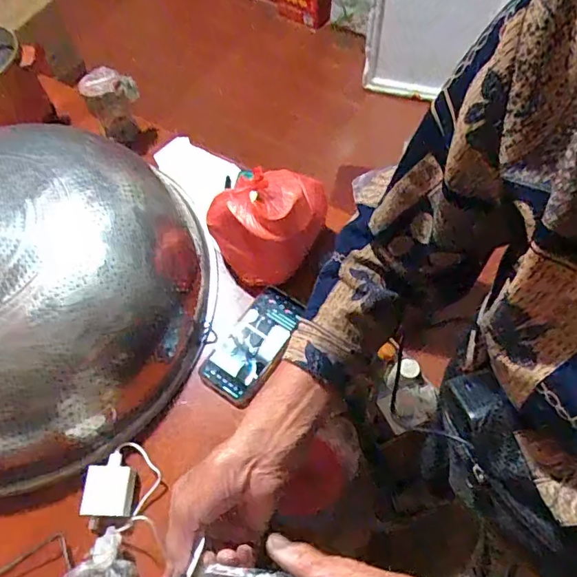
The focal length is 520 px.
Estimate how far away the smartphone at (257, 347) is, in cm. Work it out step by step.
Edge pixels: (289, 296), (217, 393)
Real size parallel to the image plane ~ 16.8 cm
Apparent size = sqrt((289 - 217)**2 + (393 - 296)**2) = 121 px
Distance = focal length * real size / apparent size = 520 * 16.8 / 121 = 72.2 cm
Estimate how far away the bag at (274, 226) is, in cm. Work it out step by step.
Edge pixels: (206, 222), (325, 222)
Real size parallel to the image plane ~ 16.8 cm
Apparent size = 325 - 206 = 119 px
Distance = focal length * real size / apparent size = 520 * 16.8 / 119 = 73.4 cm
